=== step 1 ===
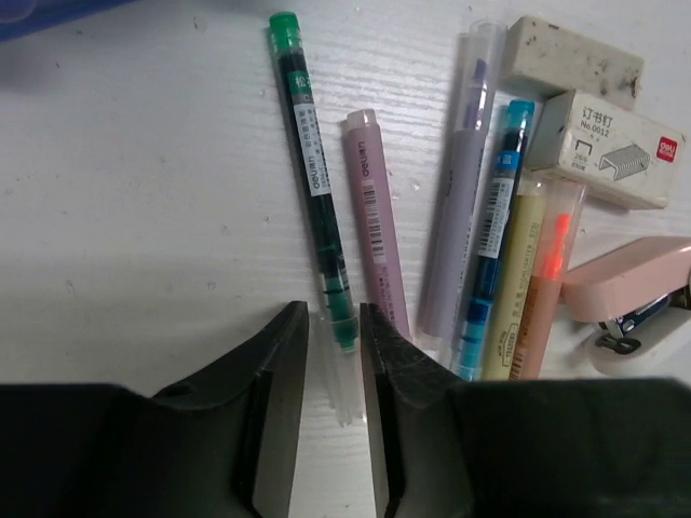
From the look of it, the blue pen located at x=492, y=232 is 0.157 m from the camera.
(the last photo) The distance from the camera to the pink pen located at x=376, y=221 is 0.149 m.
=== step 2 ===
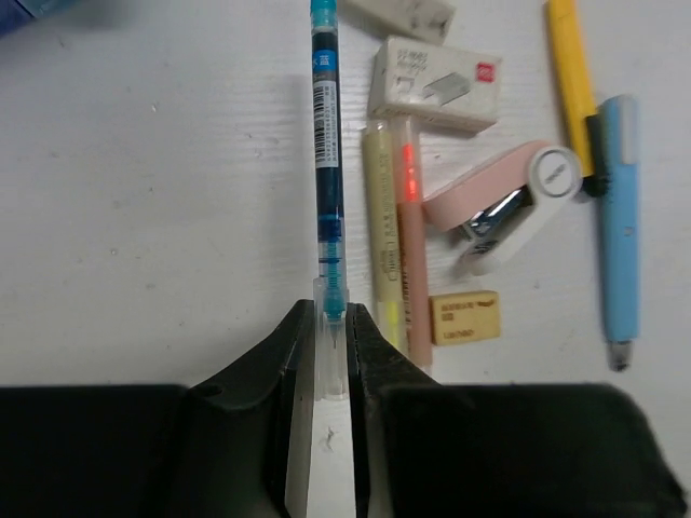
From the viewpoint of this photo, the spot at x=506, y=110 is 0.205 m away.
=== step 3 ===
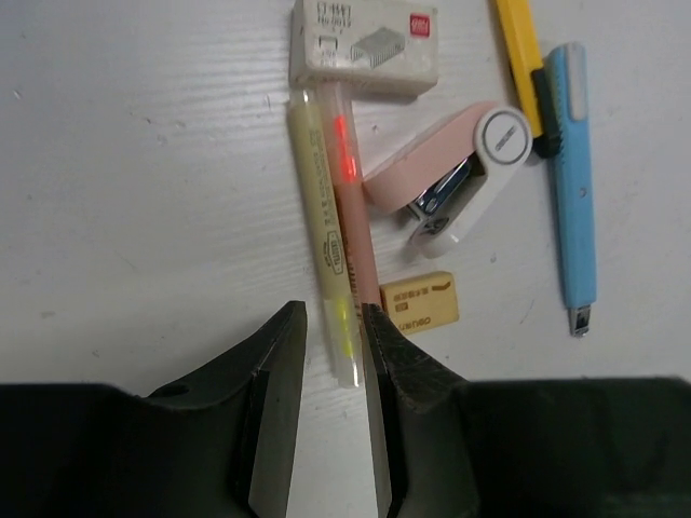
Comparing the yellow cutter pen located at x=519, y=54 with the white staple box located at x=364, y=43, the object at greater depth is the yellow cutter pen.
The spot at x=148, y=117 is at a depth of 0.149 m.
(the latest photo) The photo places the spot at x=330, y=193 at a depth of 0.165 m.
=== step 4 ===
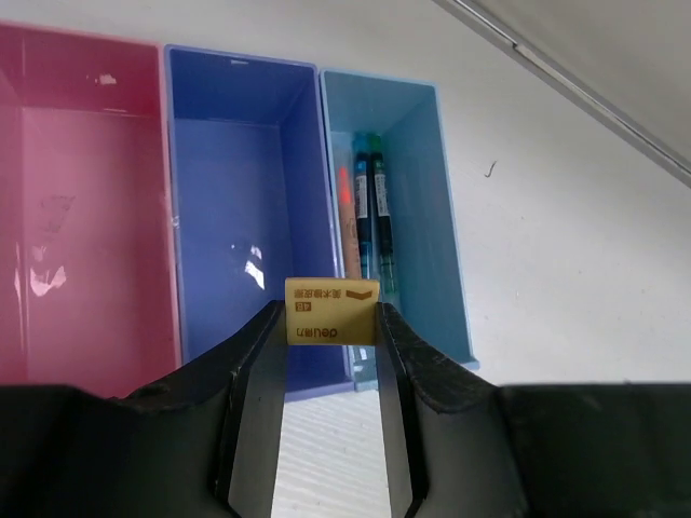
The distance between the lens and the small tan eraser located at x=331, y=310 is 0.145 m.
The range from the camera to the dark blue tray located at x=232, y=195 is 0.259 m.
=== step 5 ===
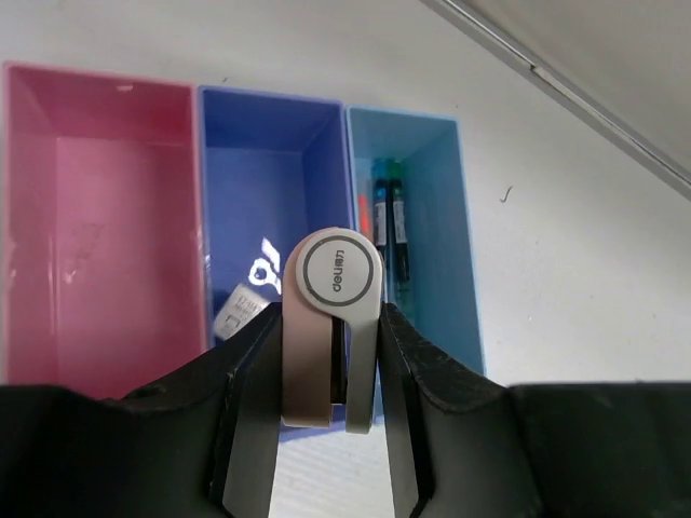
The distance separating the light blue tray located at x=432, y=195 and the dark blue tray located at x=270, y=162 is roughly 0.107 m.
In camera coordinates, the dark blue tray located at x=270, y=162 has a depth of 0.273 m.
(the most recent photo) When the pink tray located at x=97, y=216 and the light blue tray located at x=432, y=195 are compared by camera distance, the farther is the light blue tray.
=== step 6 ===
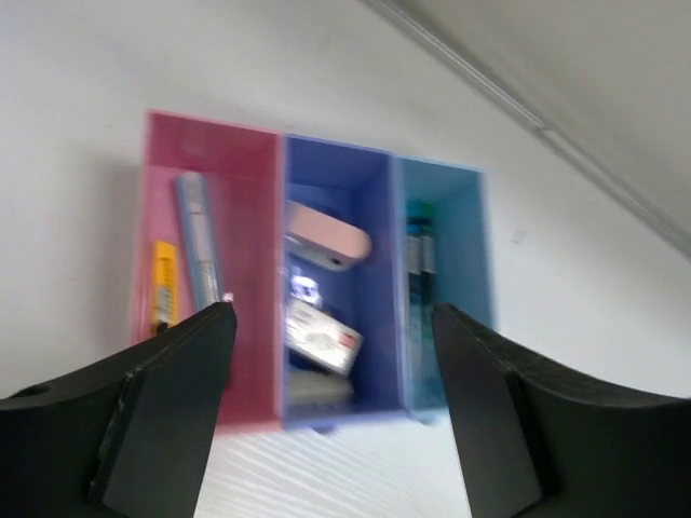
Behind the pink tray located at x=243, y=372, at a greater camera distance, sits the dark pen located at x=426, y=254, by 0.065 m.
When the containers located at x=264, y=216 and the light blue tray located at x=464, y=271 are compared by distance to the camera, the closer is the containers.
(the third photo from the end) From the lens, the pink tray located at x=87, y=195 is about 0.228 m away.
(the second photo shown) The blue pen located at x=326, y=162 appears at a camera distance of 0.141 m.
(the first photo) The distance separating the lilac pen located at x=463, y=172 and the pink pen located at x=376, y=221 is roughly 0.037 m.
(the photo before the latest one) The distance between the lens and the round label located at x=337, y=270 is 0.127 m.
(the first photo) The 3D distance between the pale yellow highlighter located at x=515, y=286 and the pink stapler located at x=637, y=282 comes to 0.044 m.
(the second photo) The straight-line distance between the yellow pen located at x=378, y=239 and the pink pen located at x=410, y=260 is 0.018 m.
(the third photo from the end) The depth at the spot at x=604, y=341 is 0.372 m.
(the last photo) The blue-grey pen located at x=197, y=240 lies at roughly 0.274 m from the camera.
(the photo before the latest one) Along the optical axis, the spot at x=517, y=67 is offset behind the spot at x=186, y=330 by 0.147 m.
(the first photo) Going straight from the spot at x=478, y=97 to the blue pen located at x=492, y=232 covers 0.049 m.
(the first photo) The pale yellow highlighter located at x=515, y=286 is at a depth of 0.161 m.
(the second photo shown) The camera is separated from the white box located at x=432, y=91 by 0.181 m.
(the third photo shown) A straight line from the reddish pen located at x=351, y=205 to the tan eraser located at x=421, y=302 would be 0.050 m long.
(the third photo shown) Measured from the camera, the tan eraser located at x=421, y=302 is 0.176 m away.
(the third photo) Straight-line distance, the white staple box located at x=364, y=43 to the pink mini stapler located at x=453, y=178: 0.061 m.
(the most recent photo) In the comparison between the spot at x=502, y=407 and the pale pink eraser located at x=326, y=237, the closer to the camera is the spot at x=502, y=407.
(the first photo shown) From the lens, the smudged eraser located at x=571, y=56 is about 0.152 m away.
